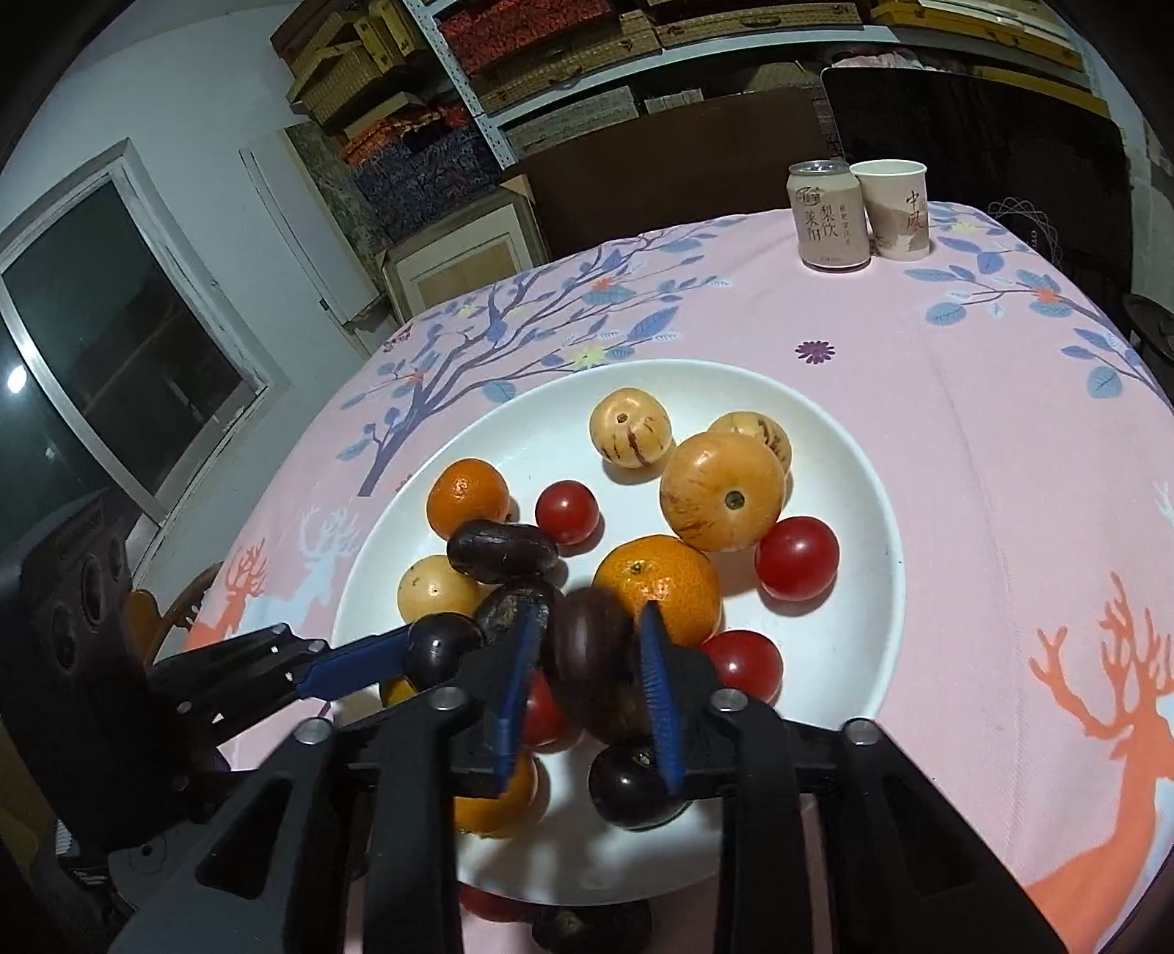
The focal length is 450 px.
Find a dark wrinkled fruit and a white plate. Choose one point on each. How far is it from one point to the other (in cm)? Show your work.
Dark wrinkled fruit: pixel (486, 551), depth ≈ 18.2 cm
White plate: pixel (837, 647), depth ≈ 12.9 cm
Difference across the image ≈ 12.9 cm
Depth difference = 18.2 - 12.9 = 5.3 cm
Distance = sqrt(difference across the image^2 + depth difference^2) = sqrt(12.9^2 + 5.3^2) = 13.9 cm
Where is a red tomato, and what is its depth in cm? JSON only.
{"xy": [797, 558], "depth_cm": 14.2}
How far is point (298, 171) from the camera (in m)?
1.010
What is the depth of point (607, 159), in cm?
97.1
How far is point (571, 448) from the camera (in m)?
0.261
